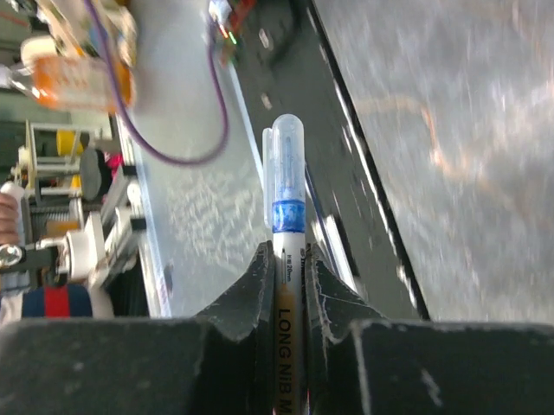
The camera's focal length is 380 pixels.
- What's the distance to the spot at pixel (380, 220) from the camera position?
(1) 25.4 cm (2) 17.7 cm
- 1
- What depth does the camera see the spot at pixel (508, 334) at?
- 3.3 cm.
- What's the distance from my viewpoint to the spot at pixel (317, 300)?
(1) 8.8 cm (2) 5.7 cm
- 1
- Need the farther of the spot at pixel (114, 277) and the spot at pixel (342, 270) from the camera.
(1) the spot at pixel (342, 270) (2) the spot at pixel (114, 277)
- 2
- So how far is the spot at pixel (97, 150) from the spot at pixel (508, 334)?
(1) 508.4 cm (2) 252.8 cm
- 2
